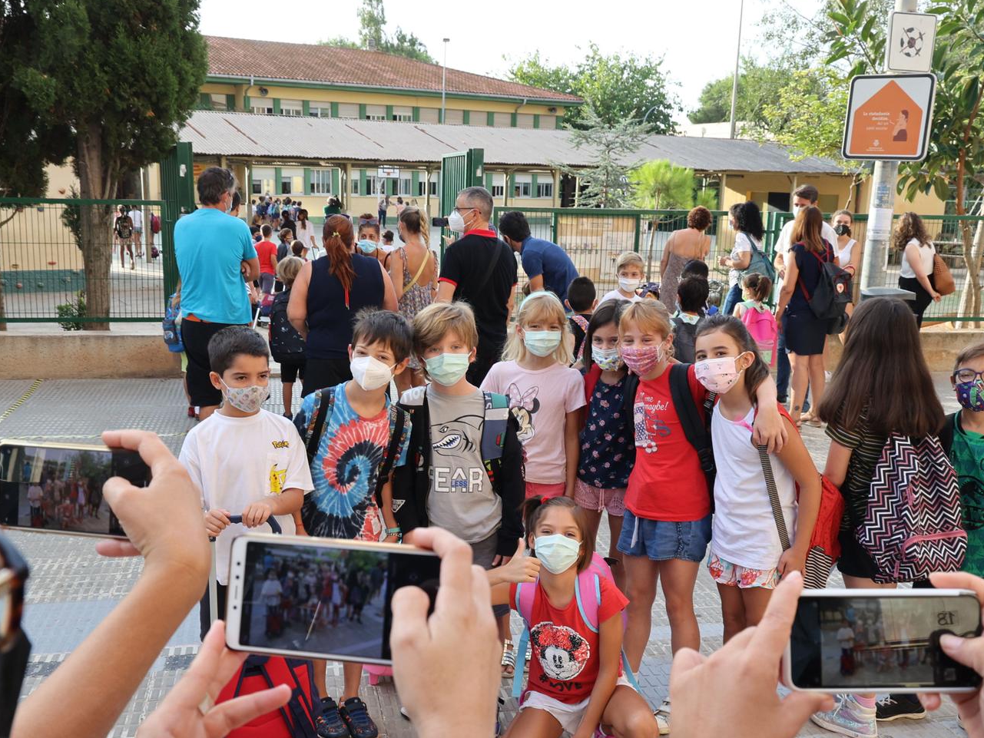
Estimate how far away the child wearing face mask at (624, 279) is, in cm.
693.8
